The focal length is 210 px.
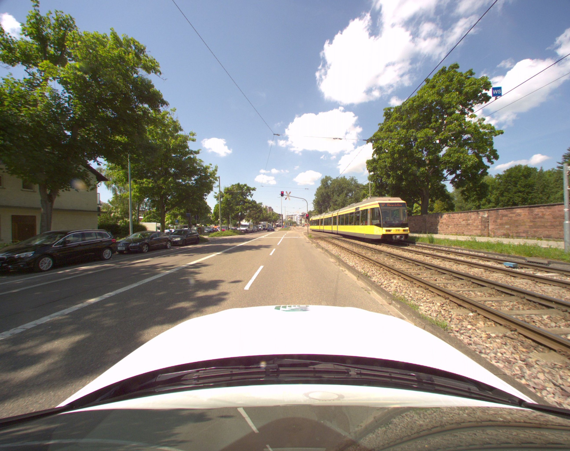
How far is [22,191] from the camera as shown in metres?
15.8

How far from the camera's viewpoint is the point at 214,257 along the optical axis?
10200 mm

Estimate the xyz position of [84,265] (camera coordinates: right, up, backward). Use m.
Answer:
(-9.58, -1.91, -9.97)

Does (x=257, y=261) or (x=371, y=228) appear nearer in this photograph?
(x=257, y=261)

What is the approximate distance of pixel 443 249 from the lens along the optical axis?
39.0 feet

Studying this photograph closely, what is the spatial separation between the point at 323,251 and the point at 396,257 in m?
4.19

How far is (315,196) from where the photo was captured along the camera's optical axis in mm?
76092

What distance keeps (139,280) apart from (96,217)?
826 inches

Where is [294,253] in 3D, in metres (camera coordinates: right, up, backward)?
(0.31, -1.58, -11.54)

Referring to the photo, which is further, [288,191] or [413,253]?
[288,191]

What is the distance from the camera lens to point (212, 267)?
793 cm

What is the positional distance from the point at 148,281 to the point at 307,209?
2626 centimetres

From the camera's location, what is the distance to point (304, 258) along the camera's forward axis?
9.98 metres

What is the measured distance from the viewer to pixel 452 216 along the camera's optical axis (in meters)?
19.3

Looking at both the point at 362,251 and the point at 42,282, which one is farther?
the point at 362,251

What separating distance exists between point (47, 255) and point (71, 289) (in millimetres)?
5351

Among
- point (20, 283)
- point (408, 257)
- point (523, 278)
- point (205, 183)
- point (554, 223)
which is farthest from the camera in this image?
point (205, 183)

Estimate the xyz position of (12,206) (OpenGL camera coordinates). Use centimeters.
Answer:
(-1877, 116, -1450)

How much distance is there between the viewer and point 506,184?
59230 millimetres

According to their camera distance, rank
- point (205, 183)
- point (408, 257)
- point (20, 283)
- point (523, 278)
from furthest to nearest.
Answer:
point (205, 183)
point (408, 257)
point (20, 283)
point (523, 278)

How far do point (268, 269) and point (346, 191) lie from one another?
65.6m

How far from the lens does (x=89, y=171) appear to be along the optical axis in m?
13.0

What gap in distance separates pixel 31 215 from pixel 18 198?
1382 millimetres
